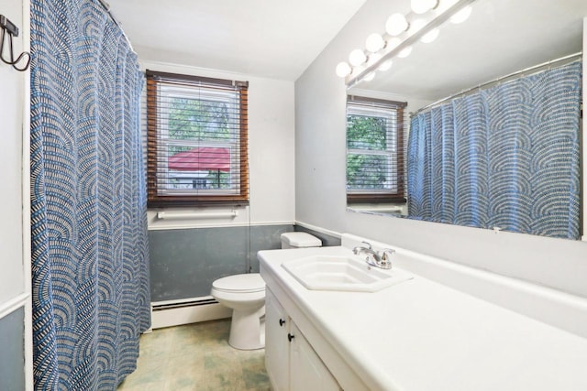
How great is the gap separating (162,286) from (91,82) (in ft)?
5.35

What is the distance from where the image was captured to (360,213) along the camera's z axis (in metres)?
1.61

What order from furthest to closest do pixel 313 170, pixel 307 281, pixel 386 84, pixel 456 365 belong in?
1. pixel 313 170
2. pixel 386 84
3. pixel 307 281
4. pixel 456 365

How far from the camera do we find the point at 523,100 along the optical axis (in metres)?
0.84

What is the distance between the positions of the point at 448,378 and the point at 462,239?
0.65 m

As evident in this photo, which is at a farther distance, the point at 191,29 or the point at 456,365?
the point at 191,29

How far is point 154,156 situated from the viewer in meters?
2.21

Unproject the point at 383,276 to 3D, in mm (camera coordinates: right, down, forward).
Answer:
(368, 332, 1117)

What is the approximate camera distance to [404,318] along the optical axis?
2.51 ft

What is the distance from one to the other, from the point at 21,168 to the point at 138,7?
4.16 feet

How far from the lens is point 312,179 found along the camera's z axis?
2.22 m

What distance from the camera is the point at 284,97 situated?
256 centimetres

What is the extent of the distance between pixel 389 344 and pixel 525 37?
996 mm

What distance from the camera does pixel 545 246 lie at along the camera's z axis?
80cm

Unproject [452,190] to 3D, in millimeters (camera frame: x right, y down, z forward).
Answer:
(622, -18, 1073)

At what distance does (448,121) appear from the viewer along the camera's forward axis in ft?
3.59

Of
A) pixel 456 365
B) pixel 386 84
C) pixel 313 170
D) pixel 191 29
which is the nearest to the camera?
pixel 456 365

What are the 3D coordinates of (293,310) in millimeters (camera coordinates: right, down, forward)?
(2, 435, 1032)

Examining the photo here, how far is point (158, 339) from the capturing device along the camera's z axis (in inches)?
81.8

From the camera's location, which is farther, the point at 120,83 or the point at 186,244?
the point at 186,244

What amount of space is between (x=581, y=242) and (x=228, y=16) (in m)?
1.89

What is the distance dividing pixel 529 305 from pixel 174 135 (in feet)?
7.79
